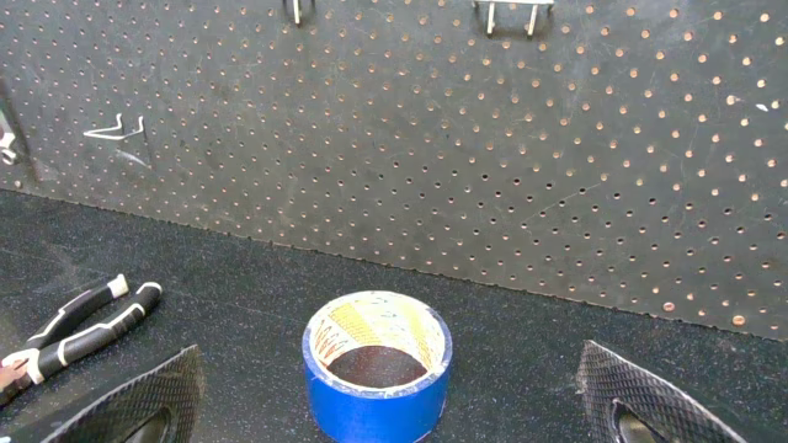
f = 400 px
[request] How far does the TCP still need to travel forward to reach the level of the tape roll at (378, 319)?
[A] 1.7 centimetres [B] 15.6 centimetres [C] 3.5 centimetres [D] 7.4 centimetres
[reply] B
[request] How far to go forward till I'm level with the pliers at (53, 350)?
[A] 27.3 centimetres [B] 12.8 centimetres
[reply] B
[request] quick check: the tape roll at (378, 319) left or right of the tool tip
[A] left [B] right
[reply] A
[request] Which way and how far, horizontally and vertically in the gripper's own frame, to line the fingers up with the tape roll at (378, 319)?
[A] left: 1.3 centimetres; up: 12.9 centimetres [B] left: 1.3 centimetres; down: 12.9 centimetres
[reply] B
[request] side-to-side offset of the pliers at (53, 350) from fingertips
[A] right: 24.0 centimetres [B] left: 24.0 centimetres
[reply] B
